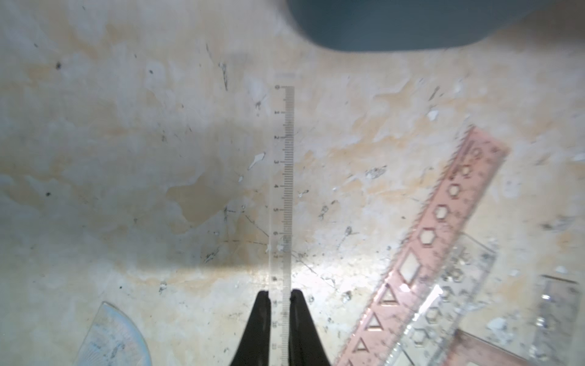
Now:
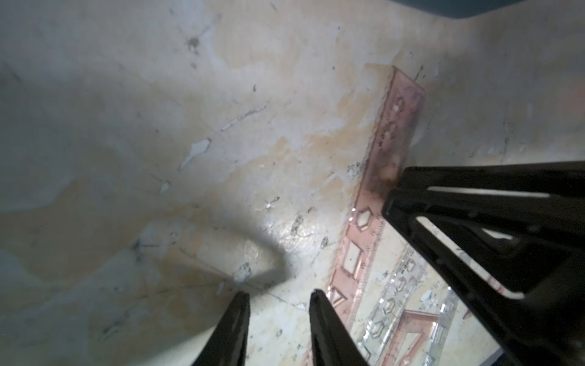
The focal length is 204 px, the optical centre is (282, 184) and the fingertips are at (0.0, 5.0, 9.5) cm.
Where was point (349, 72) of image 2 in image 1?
[361, 103]
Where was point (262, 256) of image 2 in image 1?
[297, 232]
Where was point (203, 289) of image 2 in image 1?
[258, 246]
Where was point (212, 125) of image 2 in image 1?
[266, 145]
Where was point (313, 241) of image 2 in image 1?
[337, 227]
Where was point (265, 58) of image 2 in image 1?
[297, 105]
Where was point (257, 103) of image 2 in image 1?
[292, 130]
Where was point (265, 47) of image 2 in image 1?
[297, 98]
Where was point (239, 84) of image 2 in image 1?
[282, 121]
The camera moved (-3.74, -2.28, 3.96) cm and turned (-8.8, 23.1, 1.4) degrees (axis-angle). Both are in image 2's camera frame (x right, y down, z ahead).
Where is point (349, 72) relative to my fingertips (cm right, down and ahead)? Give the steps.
Same point in image 1: (361, 103)
Lens distortion: small
Corrected for the turn = (361, 103) rotated by (8.8, -23.1, -1.4) degrees = (275, 70)
Disparity in x = 275 - 349 = -74 px
Pixels from centre = 275 - 282 = -7 px
Depth = (focal length * move right - pixels from centre * move ahead) / disparity = (204 * (-3.74) - (-7) * 3.96) / (-74) = (-762.96 - (-27.72)) / (-74) = -735.24 / (-74) = 9.9 cm
Right of the camera ~ 3.3 cm
Down from the camera ~ -5.1 cm
Offset = (right, down, depth) - fingertips = (3.3, -5.1, 9.9) - (0.0, 5.0, 9.5) = (3.3, -10.1, 0.4) cm
Between the fingers? no
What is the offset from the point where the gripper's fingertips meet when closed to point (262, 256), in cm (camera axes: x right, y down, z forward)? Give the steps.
Same point in image 1: (297, 232)
Lens distortion: small
Corrected for the turn = (297, 232) rotated by (8.8, -23.1, -1.4) degrees = (214, 202)
Disparity in y = 202 - 256 = -54 px
Pixels from centre = 202 - 184 = 18 px
Depth = (focal length * move down - pixels from centre * move ahead) / disparity = (204 * (-2.28) - 18 * 3.96) / (-54) = (-465.12 - 71.28) / (-54) = -536.4 / (-54) = 9.9 cm
Right of the camera ~ -1.0 cm
Down from the camera ~ 3.3 cm
Offset = (right, down, depth) - fingertips = (-1.0, 3.3, 9.9) - (0.0, 5.0, 9.5) = (-1.0, -1.7, 0.4) cm
Between the fingers? maybe
